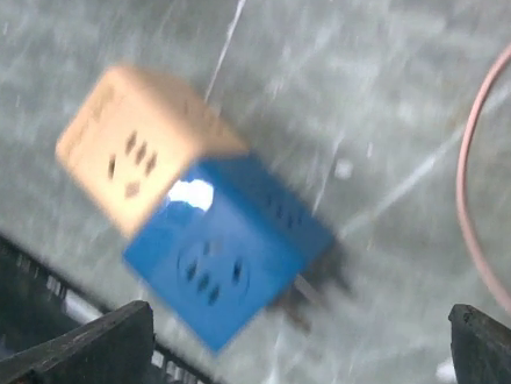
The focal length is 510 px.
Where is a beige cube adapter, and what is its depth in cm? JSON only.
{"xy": [144, 128], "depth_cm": 20.8}
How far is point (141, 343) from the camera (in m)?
0.138
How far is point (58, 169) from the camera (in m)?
0.303
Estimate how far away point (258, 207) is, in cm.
19.9
